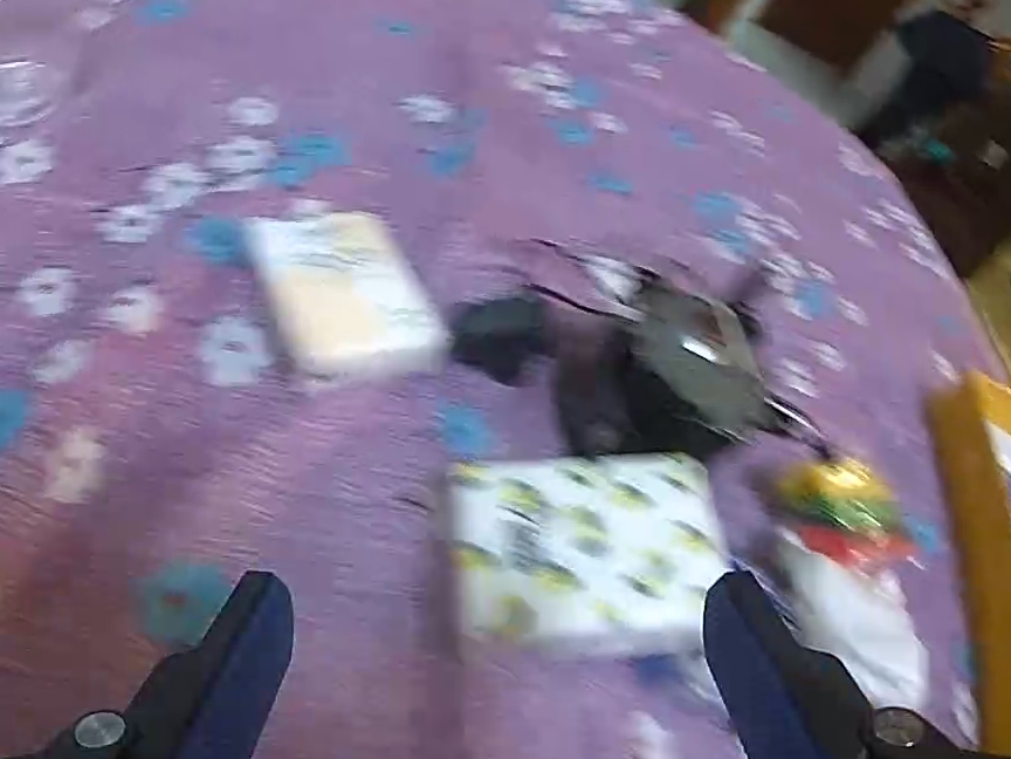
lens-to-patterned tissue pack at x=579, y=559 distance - 0.18 metres
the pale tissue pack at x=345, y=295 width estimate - 0.05 metres
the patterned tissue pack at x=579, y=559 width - 0.08 metres
